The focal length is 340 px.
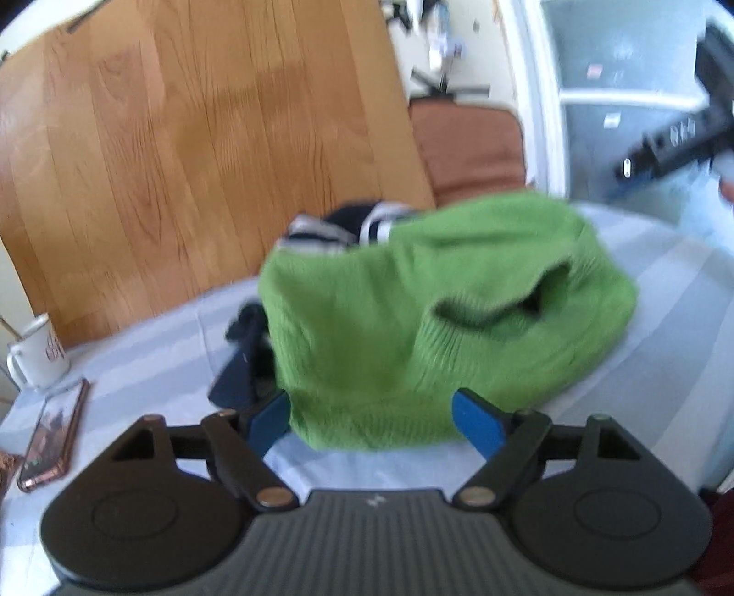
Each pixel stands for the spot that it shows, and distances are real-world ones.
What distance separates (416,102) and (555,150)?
0.352m

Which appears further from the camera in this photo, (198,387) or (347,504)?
(198,387)

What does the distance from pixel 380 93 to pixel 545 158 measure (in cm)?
42.6

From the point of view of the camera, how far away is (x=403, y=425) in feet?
0.532

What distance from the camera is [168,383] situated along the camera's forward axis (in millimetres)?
271

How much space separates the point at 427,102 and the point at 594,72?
401 mm

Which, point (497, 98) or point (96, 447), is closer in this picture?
point (96, 447)

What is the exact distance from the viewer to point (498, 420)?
99 mm

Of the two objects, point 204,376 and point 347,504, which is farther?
point 204,376

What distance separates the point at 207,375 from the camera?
273 mm

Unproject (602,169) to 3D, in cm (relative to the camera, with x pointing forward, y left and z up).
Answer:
(58.1, -49.8, 31.8)

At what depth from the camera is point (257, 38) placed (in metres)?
0.383

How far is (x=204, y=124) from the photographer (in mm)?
411

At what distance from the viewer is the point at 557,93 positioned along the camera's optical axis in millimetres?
573

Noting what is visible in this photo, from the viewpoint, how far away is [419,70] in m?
0.532

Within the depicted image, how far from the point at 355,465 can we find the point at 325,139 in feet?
1.646

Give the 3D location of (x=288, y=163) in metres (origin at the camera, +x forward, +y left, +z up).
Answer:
(0.497, 0.138, 0.240)
